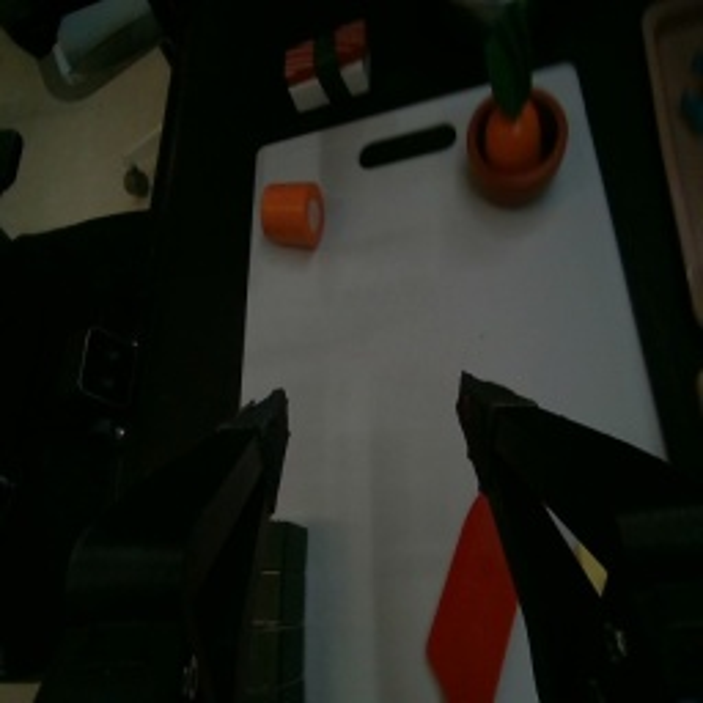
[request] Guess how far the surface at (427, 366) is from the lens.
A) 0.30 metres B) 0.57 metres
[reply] A
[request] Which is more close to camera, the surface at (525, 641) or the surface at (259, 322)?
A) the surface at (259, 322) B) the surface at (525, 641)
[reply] B
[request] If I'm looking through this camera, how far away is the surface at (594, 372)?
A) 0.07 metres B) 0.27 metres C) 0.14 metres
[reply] B
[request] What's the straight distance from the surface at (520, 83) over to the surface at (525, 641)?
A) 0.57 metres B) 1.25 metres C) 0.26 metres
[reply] C
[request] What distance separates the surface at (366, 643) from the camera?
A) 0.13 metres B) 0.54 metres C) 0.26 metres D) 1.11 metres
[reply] C
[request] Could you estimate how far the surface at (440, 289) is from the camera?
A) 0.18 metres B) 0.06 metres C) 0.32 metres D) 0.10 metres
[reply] C
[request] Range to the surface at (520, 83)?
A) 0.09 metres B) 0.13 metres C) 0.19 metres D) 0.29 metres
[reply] D
